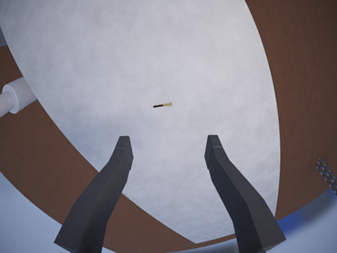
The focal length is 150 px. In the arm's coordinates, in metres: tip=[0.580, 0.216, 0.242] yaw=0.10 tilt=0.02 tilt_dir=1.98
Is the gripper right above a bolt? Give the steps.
Bolt: pixel (162, 105)
Where the gripper would land: (168, 88)
Error right in the picture ≈ -0.011 m
Error up in the picture ≈ -0.032 m
Picture right, in the arm's axes = (cos(yaw), sin(yaw)) = (cos(0.10), sin(0.10)) = (0.995, 0.100)
Picture up, in the arm's axes = (-sin(yaw), cos(yaw)) = (-0.100, 0.995)
Move = error right × picture right + error up × picture up = -0.011 × (0.995, 0.100) + (-0.032) × (-0.100, 0.995) = (-0.008, -0.033) m
Target = tip + move = (0.580, 0.216) + (-0.008, -0.033) = (0.572, 0.183) m
Distance to move = √((-0.008)² + (-0.033)²) = 0.034 m
Lined up (within 0.02 m)? 0.034 ≥ 0.02, so no
